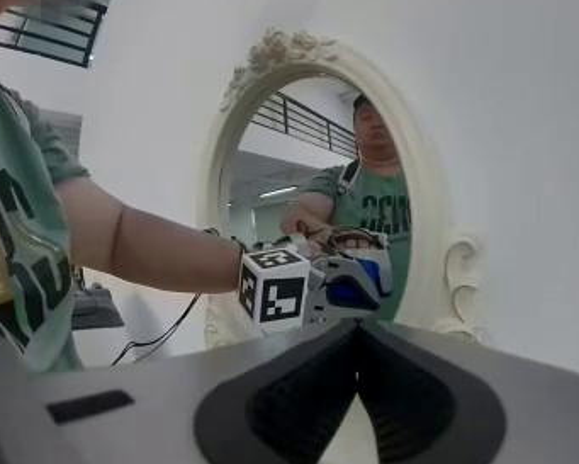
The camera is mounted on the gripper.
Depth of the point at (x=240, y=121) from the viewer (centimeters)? 55.8
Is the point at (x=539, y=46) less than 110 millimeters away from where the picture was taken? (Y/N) N
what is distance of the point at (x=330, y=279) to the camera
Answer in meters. 0.340
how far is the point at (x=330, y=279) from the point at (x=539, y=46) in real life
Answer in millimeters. 430
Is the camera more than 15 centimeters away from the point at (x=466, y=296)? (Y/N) Y
